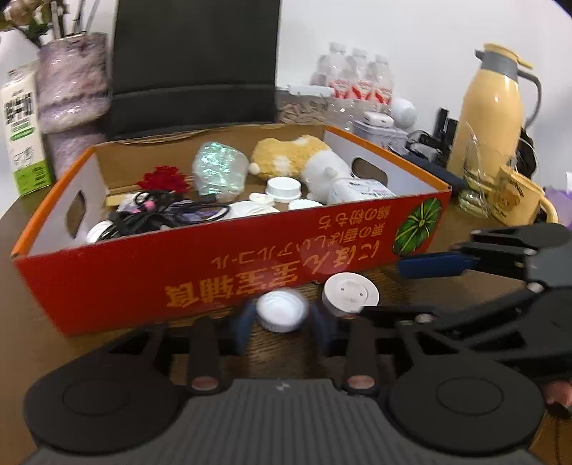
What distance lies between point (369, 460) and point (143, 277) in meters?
0.128

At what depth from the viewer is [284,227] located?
5.65 inches

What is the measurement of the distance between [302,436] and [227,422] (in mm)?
16

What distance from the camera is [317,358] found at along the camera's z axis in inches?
5.74

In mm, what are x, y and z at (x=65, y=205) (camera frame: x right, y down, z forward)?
(-182, -28, 165)

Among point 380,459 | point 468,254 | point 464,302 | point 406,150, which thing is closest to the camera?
point 380,459

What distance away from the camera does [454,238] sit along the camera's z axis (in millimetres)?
271

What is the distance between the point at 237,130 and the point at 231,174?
0.097m

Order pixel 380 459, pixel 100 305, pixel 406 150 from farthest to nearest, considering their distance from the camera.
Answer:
pixel 406 150
pixel 100 305
pixel 380 459

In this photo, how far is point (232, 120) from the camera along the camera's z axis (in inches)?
15.05

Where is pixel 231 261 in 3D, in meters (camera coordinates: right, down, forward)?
(-0.029, 0.012, 0.142)

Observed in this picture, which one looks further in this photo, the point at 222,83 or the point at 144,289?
the point at 222,83

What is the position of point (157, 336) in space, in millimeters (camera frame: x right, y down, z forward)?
(-44, 33, 80)

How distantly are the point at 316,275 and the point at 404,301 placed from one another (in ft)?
0.244

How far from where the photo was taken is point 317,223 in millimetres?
152

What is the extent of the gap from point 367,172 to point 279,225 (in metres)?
0.209

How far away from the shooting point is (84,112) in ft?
0.903

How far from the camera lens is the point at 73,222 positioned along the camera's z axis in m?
0.180

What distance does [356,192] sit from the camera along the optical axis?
233 millimetres

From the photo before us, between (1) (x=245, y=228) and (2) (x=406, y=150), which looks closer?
(1) (x=245, y=228)

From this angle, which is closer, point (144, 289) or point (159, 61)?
point (144, 289)

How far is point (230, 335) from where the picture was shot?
94mm

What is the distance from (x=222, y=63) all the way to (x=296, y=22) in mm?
217
